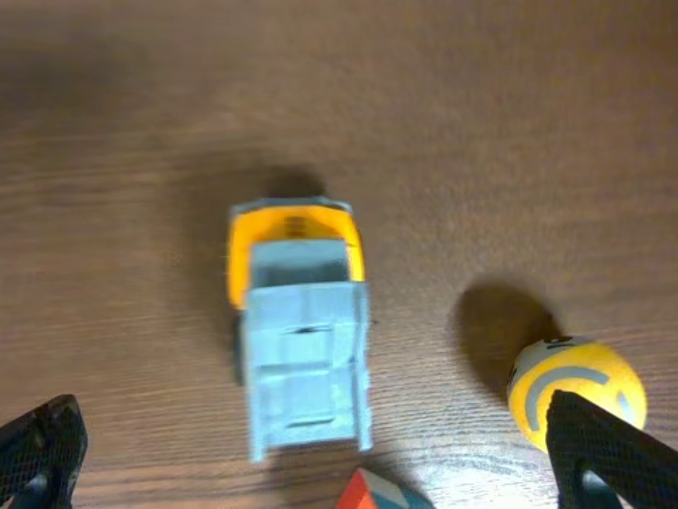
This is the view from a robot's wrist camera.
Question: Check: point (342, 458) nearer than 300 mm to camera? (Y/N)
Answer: Y

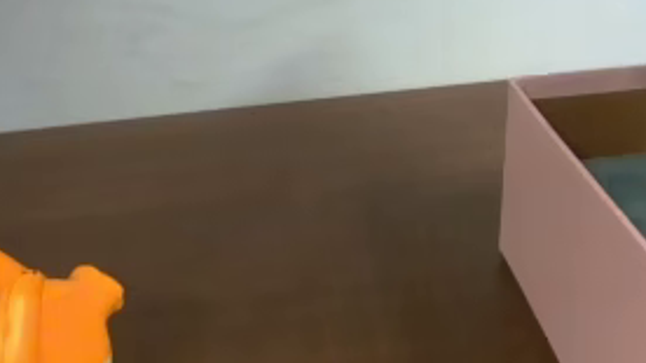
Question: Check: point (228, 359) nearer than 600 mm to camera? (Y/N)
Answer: Y

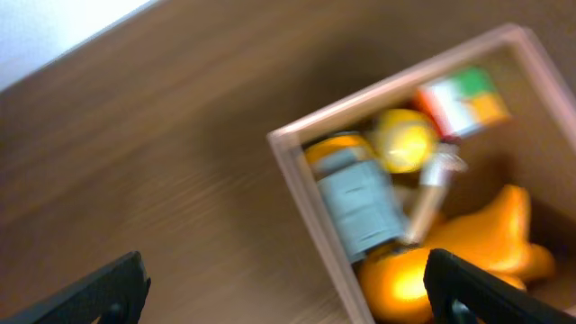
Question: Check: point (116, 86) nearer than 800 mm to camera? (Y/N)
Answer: Y

